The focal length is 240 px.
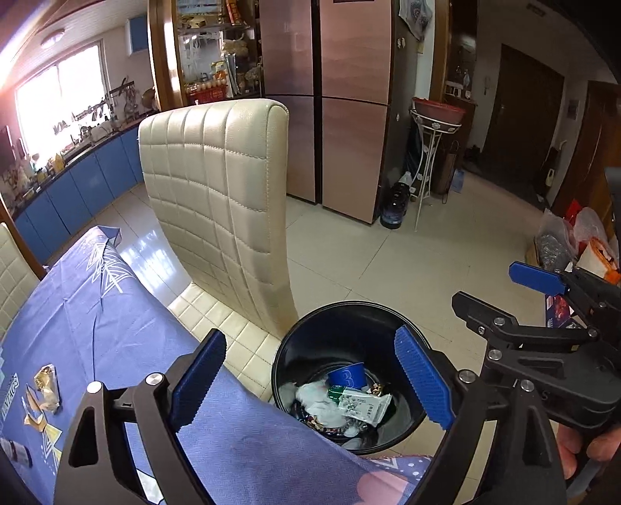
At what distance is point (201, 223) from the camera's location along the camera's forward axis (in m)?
0.397

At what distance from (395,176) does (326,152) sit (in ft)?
1.815

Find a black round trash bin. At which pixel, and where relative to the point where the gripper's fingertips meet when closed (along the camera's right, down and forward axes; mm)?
(306,330), offset (-6, 65, 217)

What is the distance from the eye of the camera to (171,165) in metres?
0.353

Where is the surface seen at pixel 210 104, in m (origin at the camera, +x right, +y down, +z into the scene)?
(-0.143, -0.228, 0.263)

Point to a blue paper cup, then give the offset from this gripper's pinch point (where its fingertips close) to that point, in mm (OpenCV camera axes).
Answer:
[347,375], offset (74, 188, 311)

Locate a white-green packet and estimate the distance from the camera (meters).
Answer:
[363, 404], 0.384 meters

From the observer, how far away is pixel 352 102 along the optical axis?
1.026 meters

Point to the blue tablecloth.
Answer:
(97, 310)

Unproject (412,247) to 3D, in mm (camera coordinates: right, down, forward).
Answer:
(642, -106, 1402)

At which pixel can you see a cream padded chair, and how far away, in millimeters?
[221, 202], 315 millimeters

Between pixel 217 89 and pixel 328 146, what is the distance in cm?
89.4

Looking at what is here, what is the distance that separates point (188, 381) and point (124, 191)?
3.252 m

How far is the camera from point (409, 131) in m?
1.421

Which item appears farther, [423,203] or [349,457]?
[423,203]

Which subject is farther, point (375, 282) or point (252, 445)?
point (375, 282)

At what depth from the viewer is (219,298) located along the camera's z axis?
619 millimetres

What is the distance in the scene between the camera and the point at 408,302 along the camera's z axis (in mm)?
1134

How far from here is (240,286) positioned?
447 millimetres

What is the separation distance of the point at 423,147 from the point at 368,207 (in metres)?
0.569

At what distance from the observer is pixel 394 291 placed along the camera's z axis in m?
1.183

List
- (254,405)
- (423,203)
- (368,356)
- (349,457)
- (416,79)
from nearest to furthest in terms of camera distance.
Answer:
1. (349,457)
2. (254,405)
3. (368,356)
4. (416,79)
5. (423,203)
